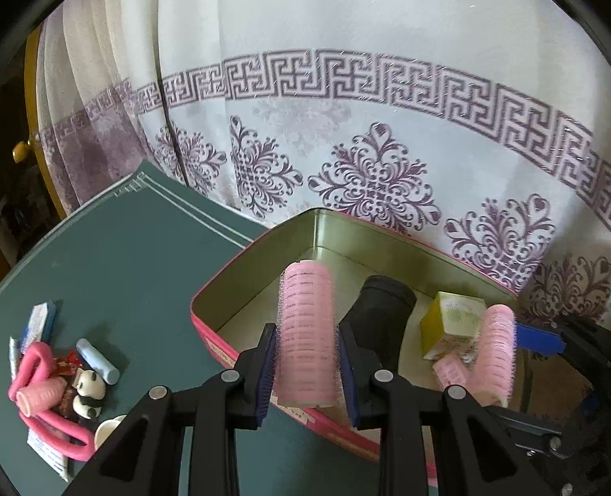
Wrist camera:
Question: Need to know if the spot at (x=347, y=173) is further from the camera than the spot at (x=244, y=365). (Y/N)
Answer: Y

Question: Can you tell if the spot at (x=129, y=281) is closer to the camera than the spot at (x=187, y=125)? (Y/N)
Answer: Y

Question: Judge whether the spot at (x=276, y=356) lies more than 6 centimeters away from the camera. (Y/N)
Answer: Y

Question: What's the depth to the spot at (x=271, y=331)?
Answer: 10.9 centimeters

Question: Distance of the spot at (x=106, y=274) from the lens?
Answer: 26.0 centimeters

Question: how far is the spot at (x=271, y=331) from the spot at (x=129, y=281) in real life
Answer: 25.4 centimeters

